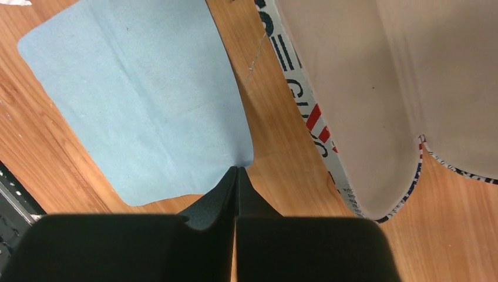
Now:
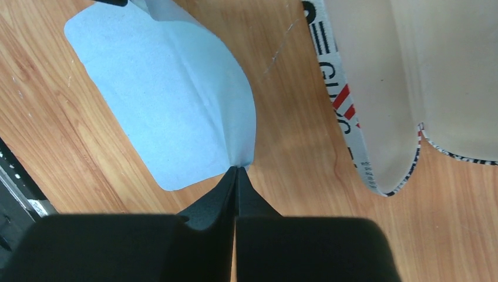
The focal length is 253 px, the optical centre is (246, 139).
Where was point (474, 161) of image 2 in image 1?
[486, 180]
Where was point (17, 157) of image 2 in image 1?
[15, 175]
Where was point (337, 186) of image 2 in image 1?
[332, 202]
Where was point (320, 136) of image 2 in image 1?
[308, 149]
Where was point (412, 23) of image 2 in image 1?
[406, 20]
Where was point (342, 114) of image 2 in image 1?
[317, 136]
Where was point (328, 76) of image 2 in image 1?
[297, 95]
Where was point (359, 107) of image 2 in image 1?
[334, 129]
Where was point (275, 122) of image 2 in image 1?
[258, 136]
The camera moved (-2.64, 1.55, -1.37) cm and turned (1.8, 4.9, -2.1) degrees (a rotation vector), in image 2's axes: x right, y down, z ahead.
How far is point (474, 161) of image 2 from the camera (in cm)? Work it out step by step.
Same point in image 1: (486, 180)
Lens distortion: small
Corrected for the turn = (486, 180) rotated by (-1.8, -4.9, 2.1) degrees = (447, 193)
Disparity in y = 193 - 161 = 32 px
Pixels from centre = 193 - 139 = 54 px
Depth = (focal length · move down - pixels from centre · move ahead) / disparity = (253 · 1.55 - 54 · (-1.37)) / 32 = (392.15 - (-73.98)) / 32 = 466.13 / 32 = 14.6 cm
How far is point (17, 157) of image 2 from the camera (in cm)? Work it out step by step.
Same point in image 1: (15, 175)
Lens distortion: small
Corrected for the turn = (15, 175) rotated by (-1.8, -4.9, 2.1) degrees = (-31, 177)
Disparity in x = -31 - 17 = -48 px
Pixels from centre = -31 - 246 = -277 px
Depth = (focal length · move right - pixels from centre · move ahead) / disparity = (253 · (-2.64) - (-277) · (-1.37)) / (-48) = (-667.92 - 379.49) / (-48) = -1047.41 / (-48) = 21.8 cm
